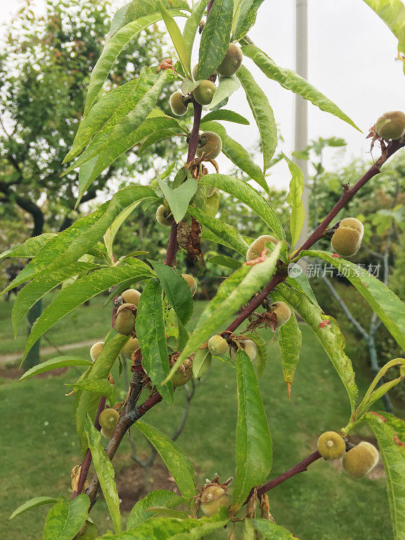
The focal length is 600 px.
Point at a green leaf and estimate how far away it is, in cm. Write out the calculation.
Pixel: (250, 433)
Edges: (241, 504), (244, 352)
Size in the image = sqrt((244 - 241)**2 + (504 - 352)**2) = 152 px
Real size ~ 9.5 cm
Depth = focal length * real size / size in the image = 600 * 9.5 / 152 = 37.5 cm
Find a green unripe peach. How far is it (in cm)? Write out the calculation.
Pixel: (360, 460)
Edges: (347, 472), (374, 446)
Size in the image = sqrt((374 - 347)**2 + (472 - 446)**2) = 37 px
Real size ~ 2.6 cm
Depth = focal length * real size / size in the image = 600 * 2.6 / 37 = 42.2 cm
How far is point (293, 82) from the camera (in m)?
0.42
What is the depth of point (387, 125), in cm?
37.6
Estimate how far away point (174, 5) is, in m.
0.44
